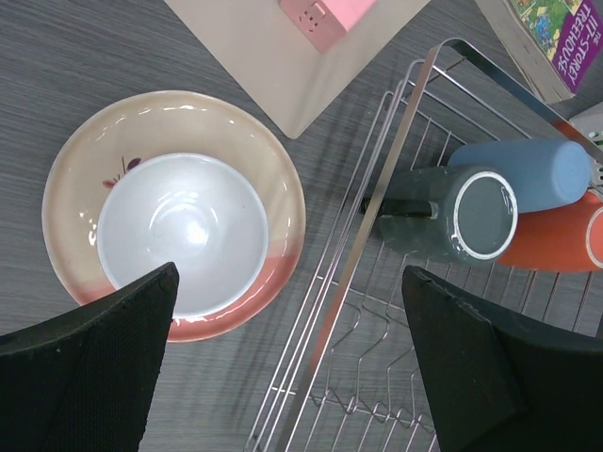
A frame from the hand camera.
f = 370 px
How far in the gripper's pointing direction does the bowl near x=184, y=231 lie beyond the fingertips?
roughly 11.7 centimeters
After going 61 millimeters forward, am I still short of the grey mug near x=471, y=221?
yes
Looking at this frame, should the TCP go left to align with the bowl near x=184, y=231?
yes
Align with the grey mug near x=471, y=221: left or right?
right
